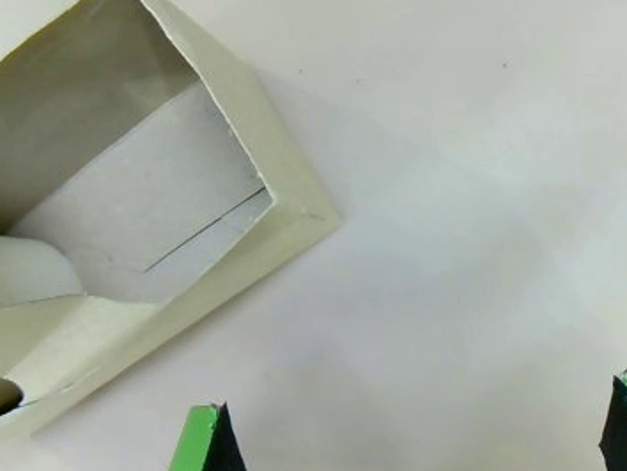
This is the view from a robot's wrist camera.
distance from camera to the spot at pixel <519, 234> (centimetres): 23
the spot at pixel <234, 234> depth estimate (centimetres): 26
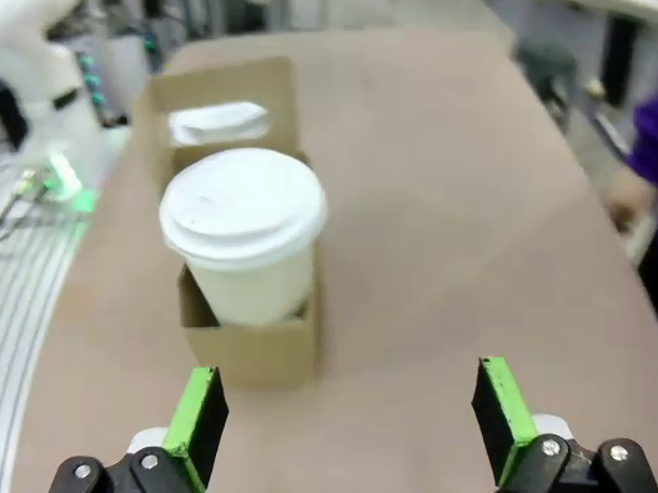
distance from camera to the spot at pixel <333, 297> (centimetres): 40
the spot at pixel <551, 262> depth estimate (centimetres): 42
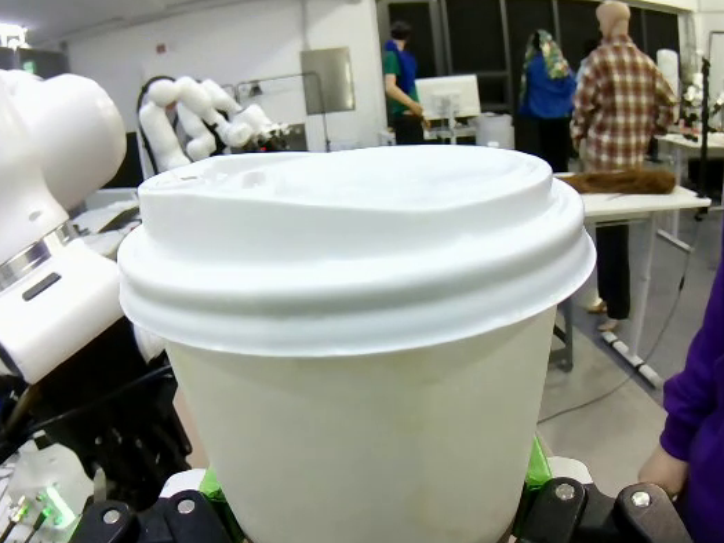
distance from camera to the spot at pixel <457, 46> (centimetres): 593
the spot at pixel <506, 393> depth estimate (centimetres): 8
